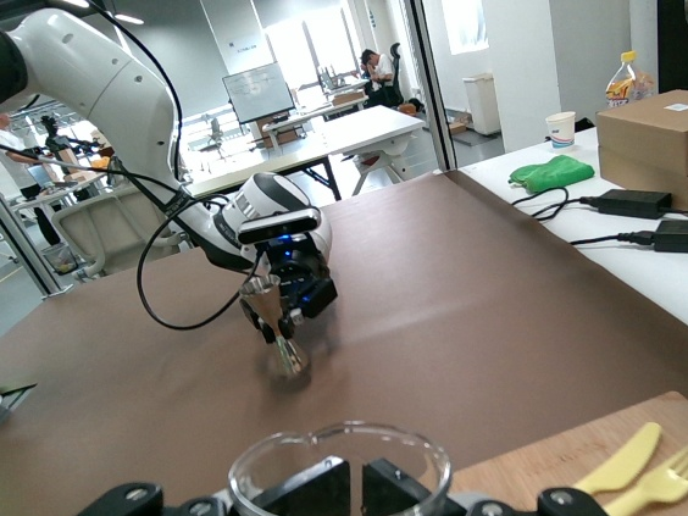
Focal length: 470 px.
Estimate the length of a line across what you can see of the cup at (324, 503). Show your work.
True span ≈ 4.8 cm
Opposite edges: (233, 503), (444, 503)
Span in pixels = 444 − 233 = 211 px
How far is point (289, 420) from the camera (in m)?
0.54
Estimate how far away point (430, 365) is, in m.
0.56
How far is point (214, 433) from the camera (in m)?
0.56
